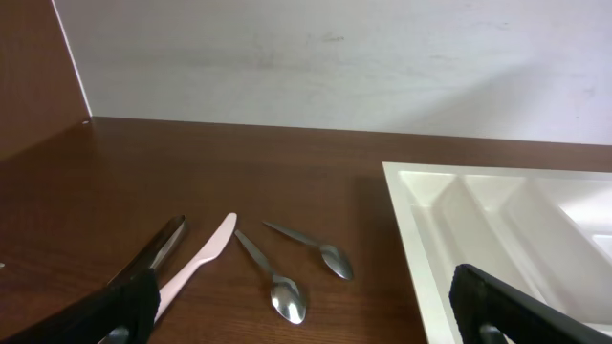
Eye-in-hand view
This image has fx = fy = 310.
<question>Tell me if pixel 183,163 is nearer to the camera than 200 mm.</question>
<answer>No.</answer>
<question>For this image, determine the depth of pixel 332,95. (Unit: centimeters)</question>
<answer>About 58.7 cm.</answer>
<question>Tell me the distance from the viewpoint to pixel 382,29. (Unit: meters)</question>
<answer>Approximately 0.520 m.</answer>
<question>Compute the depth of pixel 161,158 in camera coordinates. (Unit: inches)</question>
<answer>Close to 20.0 in.</answer>
